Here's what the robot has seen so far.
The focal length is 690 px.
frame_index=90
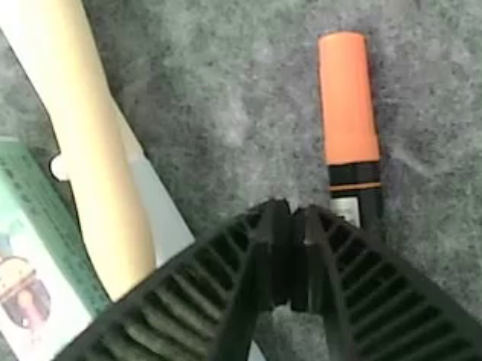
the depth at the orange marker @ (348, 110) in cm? 13.7 centimeters
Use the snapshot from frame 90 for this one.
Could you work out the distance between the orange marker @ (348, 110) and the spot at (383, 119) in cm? 0.8 centimeters
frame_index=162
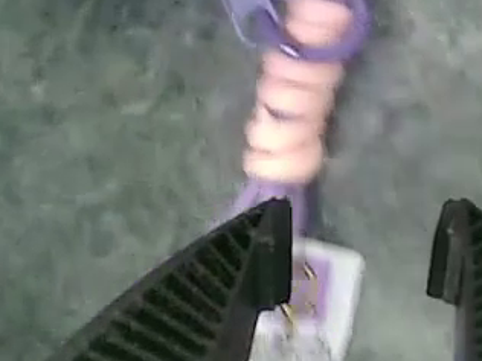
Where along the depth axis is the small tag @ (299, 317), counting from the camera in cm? 15.1 centimeters
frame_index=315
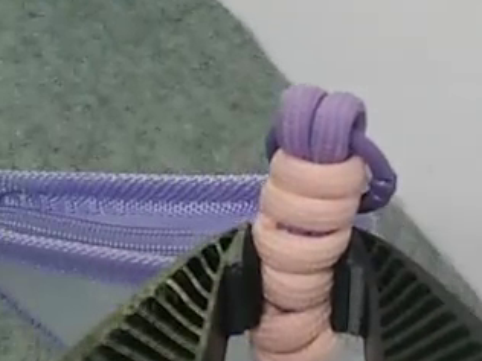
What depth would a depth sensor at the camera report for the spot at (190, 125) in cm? 42.2 centimeters
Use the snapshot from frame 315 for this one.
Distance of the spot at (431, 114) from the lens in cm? 40.9 centimeters
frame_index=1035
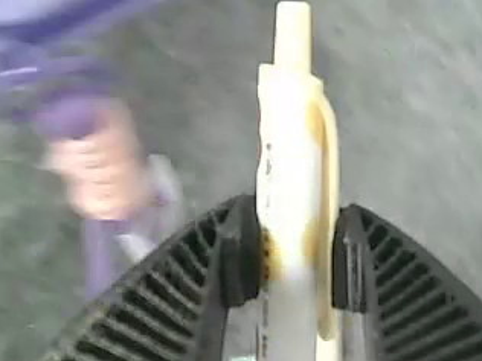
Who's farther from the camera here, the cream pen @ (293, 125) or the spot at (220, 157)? The spot at (220, 157)
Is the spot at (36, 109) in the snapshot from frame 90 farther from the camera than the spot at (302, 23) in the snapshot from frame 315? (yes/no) No
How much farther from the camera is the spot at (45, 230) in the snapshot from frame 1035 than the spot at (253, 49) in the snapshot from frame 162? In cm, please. 12.4 centimeters
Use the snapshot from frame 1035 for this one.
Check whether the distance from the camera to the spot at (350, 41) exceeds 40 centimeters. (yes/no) No
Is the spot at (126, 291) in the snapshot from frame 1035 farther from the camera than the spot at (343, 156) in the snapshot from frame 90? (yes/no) No
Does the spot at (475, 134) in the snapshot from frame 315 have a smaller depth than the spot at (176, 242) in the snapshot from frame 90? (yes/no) No
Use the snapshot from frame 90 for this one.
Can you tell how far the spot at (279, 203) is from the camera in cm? 13.6 centimeters
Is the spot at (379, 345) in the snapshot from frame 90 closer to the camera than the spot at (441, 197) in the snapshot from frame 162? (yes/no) Yes
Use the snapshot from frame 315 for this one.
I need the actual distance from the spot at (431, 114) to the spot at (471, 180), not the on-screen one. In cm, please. 4.8 centimeters
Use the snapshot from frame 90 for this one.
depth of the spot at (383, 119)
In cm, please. 13.9 centimeters
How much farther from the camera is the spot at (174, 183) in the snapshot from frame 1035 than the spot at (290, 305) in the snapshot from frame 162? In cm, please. 12.7 centimeters
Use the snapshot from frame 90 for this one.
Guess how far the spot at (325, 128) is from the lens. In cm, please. 14.1 centimeters
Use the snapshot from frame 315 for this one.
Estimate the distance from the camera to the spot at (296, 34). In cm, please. 45.6 centimeters
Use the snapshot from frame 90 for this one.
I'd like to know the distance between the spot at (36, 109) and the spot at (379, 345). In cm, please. 9.1 centimeters
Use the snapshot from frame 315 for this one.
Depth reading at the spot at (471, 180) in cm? 40.8 centimeters
